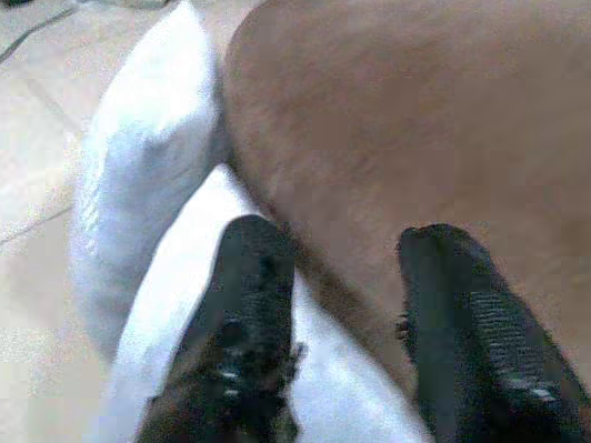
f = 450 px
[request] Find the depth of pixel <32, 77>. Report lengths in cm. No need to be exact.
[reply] approximately 108 cm
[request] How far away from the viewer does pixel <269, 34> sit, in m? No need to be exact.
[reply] approximately 0.38 m
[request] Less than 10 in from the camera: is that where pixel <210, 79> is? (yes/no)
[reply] no
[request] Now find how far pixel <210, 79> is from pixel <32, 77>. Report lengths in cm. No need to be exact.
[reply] approximately 89 cm
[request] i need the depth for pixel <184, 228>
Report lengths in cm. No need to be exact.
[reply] approximately 31 cm
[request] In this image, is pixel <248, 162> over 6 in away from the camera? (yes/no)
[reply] yes
